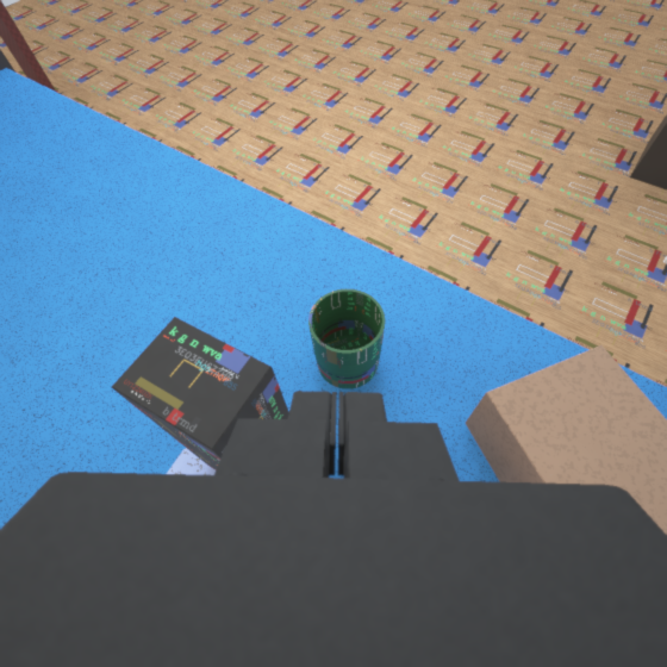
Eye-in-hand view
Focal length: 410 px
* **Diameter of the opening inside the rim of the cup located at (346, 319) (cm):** 7
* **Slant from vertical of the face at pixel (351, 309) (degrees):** 1
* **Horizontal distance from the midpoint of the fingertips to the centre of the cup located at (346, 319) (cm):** 16
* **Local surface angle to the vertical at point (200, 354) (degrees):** 90
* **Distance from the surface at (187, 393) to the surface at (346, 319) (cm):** 24
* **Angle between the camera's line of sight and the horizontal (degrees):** 59
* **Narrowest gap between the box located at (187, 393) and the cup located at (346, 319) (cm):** 7
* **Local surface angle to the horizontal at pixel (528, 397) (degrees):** 0
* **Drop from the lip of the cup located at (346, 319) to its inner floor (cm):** 8
